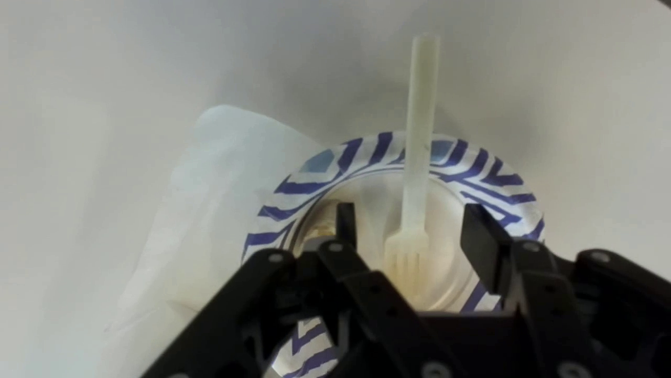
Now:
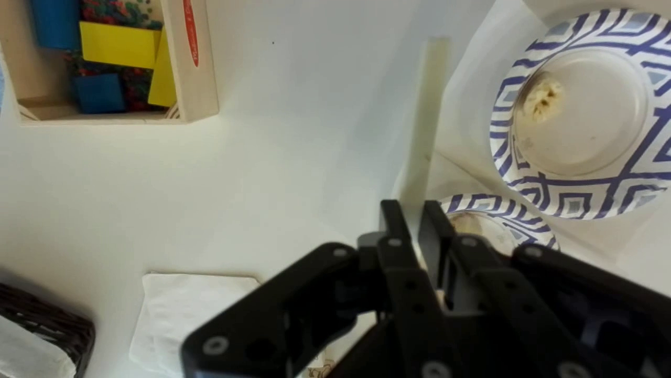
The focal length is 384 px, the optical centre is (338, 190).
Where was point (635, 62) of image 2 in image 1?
[454, 191]
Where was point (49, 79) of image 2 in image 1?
out of view
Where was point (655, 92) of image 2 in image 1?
hidden
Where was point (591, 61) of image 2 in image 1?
[399, 184]
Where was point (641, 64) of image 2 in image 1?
[461, 193]
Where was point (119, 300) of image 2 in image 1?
out of view
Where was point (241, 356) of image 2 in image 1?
on the gripper
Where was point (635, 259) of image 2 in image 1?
out of view
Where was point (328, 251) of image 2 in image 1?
on the gripper
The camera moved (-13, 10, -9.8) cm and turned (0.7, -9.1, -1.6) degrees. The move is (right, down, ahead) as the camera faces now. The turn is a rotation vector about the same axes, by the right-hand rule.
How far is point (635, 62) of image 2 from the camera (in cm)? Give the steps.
Match in image 1: (454, 191)
Lens distortion: small
Corrected for the turn = (454, 191) rotated by (-0.7, 9.1, 1.6) degrees = (524, 200)
Parallax in y = 200 − 62 = 138 px
Pixels from centre = 200 − 190 = 10 px
Depth = (focal length × move down − pixels from centre × move ahead) / parallax = (384 × 10 − 10 × (-9.8)) / 138 = (3840 − (-98)) / 138 = 3938 / 138 = 28.5 cm
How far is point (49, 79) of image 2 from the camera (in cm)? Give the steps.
Match in image 1: out of view, so can't triangulate
Depth ≈ 31.1 cm
